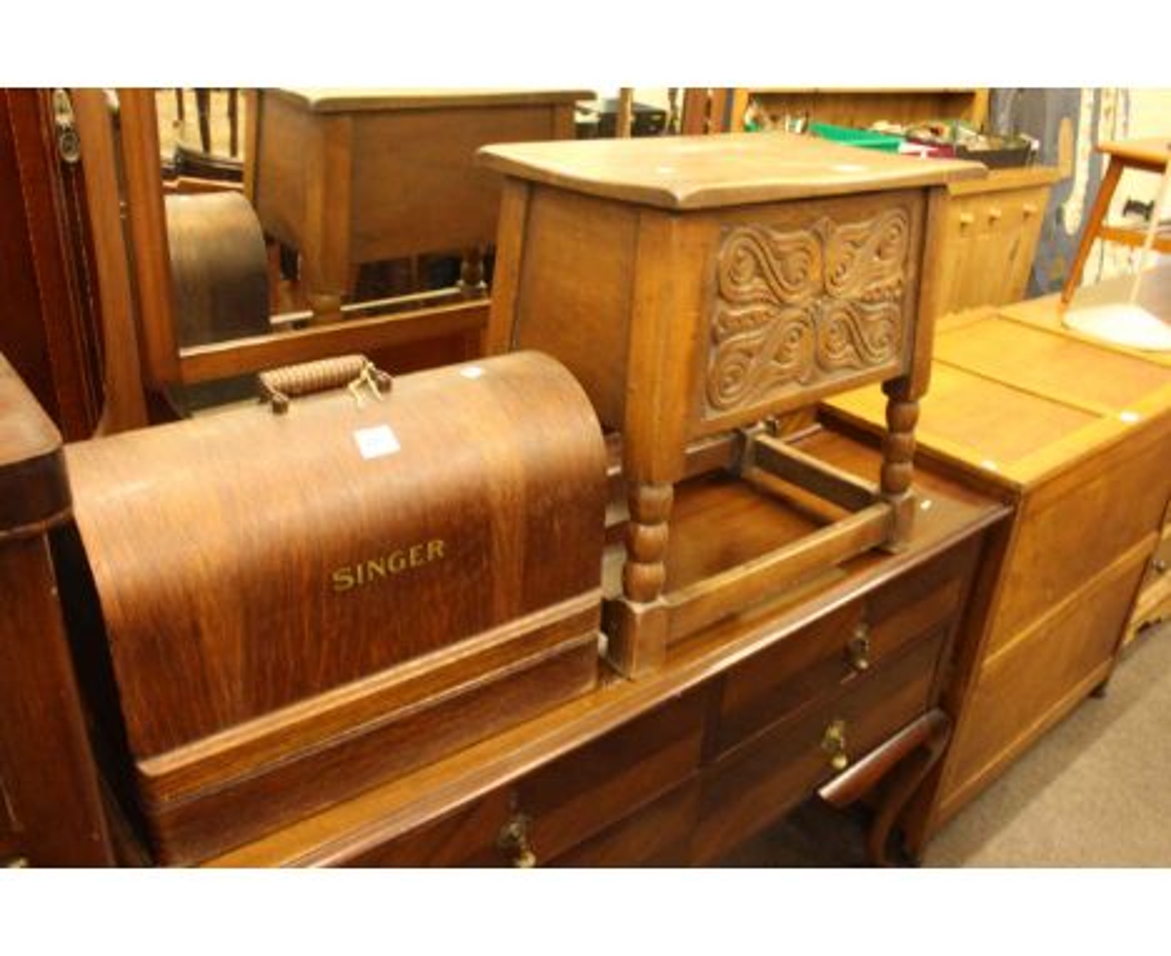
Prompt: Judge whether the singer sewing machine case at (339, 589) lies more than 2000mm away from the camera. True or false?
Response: false

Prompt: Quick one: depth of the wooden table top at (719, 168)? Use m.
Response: 1.267m

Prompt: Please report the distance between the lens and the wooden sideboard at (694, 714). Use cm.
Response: 139.2cm

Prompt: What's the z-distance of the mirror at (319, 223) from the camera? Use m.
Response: 1.432m

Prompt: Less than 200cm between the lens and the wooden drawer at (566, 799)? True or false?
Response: true

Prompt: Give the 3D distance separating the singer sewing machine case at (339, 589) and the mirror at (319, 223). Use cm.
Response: 47.5cm

